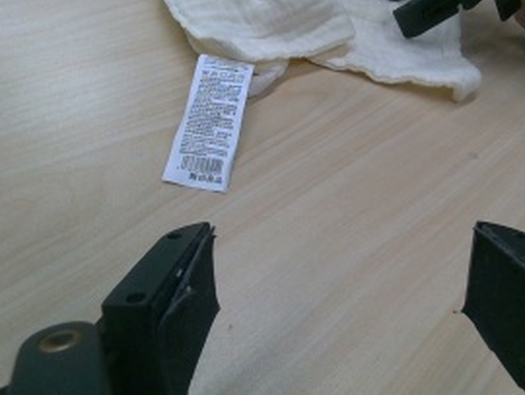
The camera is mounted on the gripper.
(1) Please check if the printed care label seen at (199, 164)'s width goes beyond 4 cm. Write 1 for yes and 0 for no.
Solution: 0
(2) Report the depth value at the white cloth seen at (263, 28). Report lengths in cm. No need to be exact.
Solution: 25
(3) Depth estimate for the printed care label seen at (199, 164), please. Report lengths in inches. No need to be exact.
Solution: 8
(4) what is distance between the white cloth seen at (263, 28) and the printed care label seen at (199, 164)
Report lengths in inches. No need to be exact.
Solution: 4
